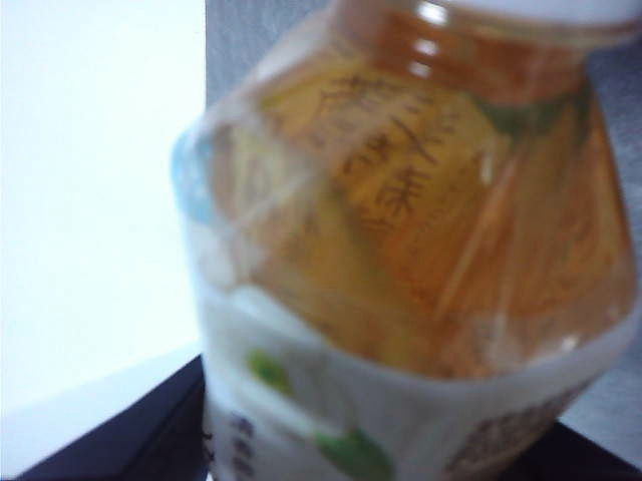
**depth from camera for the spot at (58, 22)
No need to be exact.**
49 cm

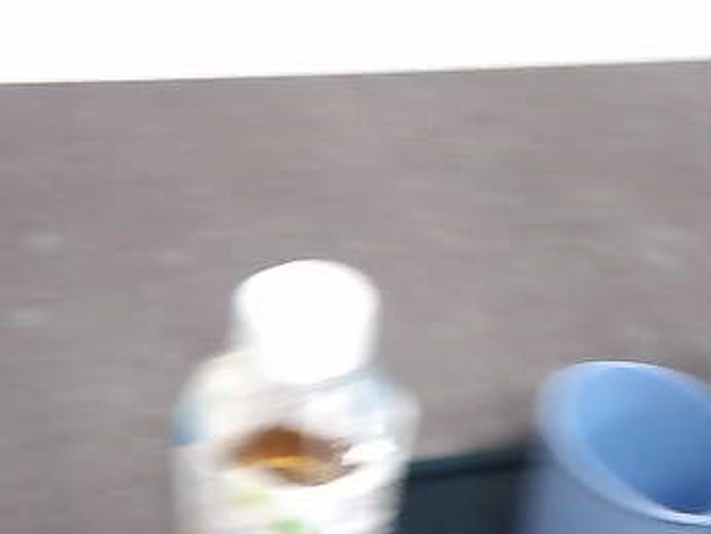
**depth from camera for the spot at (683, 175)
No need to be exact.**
75 cm

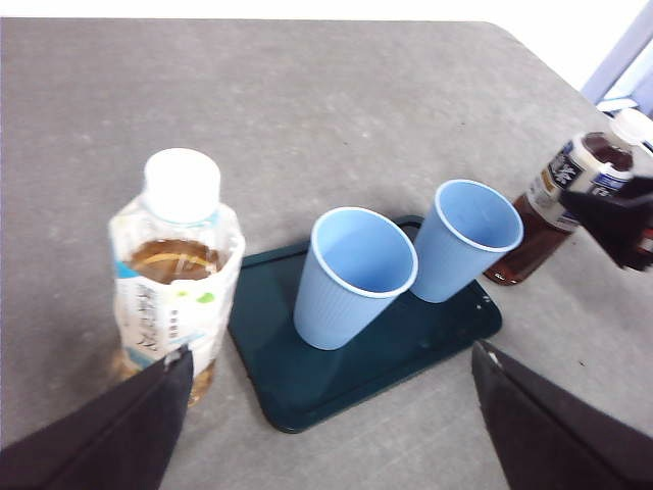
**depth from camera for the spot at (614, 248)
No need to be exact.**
38 cm

